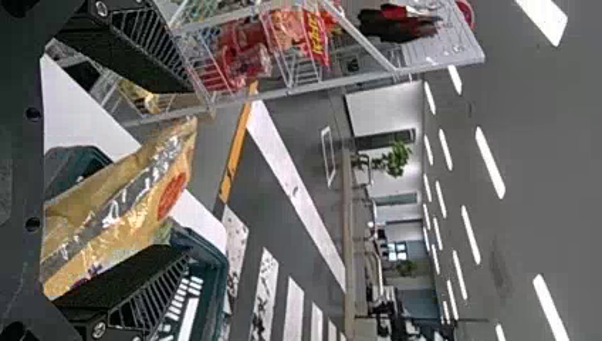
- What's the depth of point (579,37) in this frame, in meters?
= 2.50
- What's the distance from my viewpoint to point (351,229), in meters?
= 7.24
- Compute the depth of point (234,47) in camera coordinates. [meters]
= 1.05
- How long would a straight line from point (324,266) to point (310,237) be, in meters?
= 0.84
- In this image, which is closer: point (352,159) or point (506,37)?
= point (506,37)
